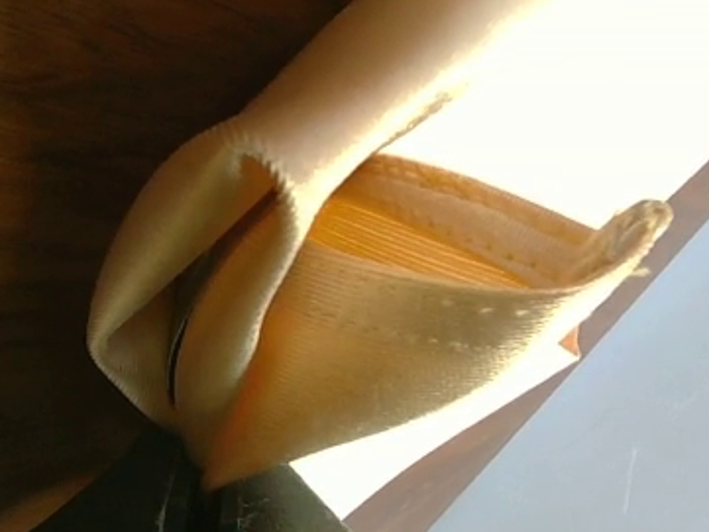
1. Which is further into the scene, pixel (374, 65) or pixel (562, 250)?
Pixel (562, 250).
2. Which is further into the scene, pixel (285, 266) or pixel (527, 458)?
Pixel (527, 458).
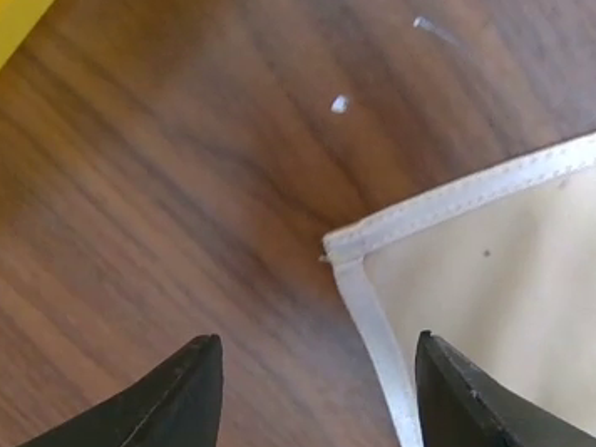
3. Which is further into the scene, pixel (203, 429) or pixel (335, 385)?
Pixel (335, 385).
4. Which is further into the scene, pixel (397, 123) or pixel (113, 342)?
Pixel (113, 342).
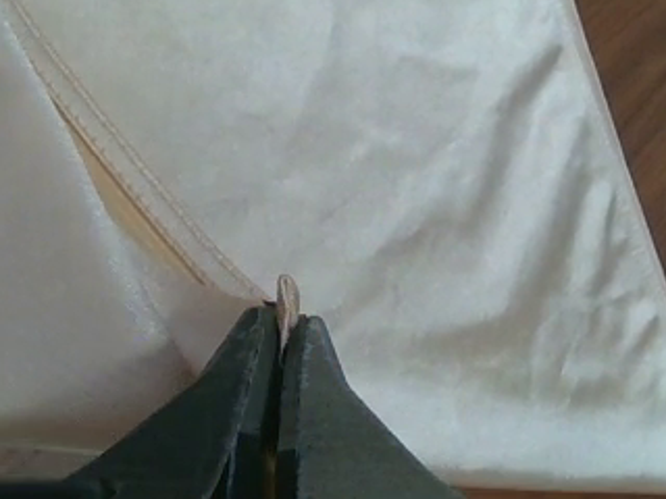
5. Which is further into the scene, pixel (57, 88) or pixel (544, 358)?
Pixel (544, 358).
